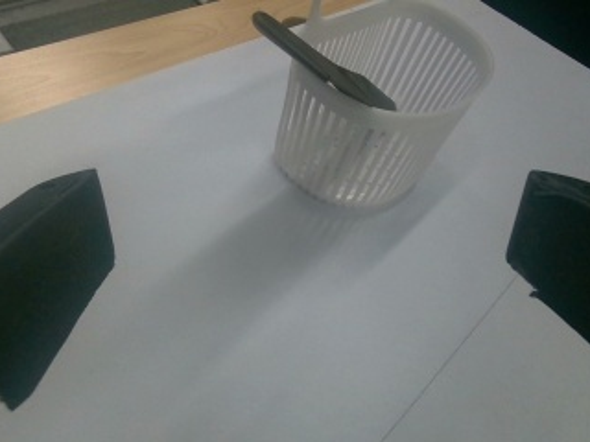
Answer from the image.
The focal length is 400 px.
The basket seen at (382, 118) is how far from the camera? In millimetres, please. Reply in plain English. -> Its depth is about 201 millimeters.
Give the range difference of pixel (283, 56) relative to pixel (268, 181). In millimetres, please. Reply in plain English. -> Around 89 millimeters, I think.
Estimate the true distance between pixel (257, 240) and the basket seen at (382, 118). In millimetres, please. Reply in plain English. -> 106 millimeters or so.
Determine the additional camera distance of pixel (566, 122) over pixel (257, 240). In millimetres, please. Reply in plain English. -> Pixel (566, 122) is 153 millimeters farther back.
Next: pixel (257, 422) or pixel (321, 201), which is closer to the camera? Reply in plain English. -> Pixel (257, 422) is the nearer one.
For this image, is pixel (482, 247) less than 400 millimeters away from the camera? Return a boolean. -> true
